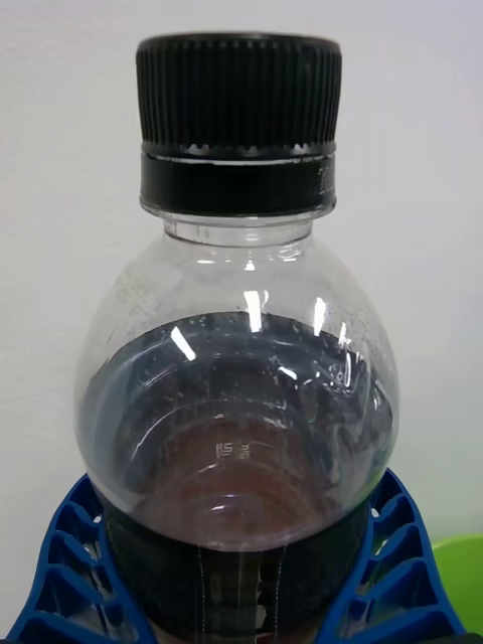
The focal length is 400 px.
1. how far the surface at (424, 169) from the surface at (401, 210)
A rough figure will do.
I'd say 1 inch.
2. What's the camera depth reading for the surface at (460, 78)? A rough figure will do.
9 inches.
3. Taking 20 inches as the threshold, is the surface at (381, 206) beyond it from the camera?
No
